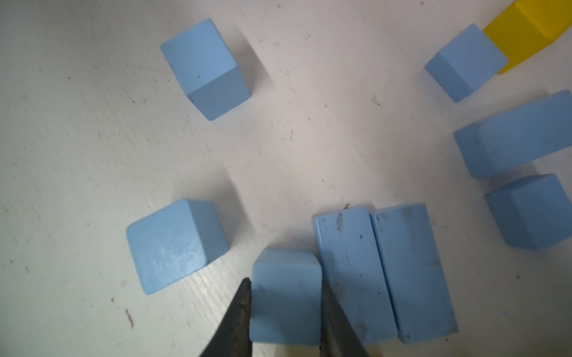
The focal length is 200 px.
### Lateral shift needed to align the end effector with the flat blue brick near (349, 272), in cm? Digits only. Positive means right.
3.1

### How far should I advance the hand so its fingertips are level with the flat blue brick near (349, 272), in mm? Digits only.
10

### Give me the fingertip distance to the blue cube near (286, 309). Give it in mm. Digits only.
12

